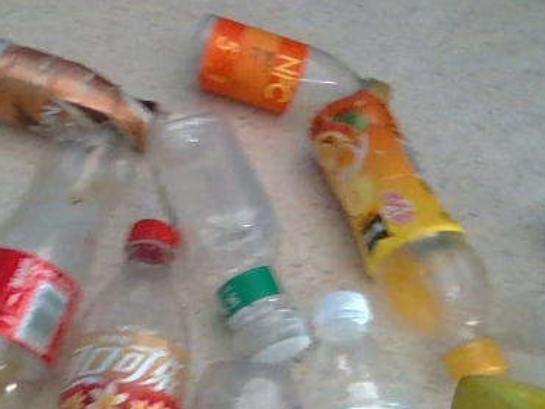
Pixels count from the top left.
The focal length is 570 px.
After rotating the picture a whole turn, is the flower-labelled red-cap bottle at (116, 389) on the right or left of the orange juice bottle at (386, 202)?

Left.

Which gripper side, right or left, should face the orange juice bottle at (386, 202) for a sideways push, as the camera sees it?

Right.

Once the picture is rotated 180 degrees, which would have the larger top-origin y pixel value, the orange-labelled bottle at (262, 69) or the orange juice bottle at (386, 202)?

The orange-labelled bottle.

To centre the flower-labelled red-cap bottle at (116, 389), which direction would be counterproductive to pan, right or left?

Right.

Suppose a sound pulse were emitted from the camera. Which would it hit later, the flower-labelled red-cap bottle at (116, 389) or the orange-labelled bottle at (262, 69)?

The orange-labelled bottle.

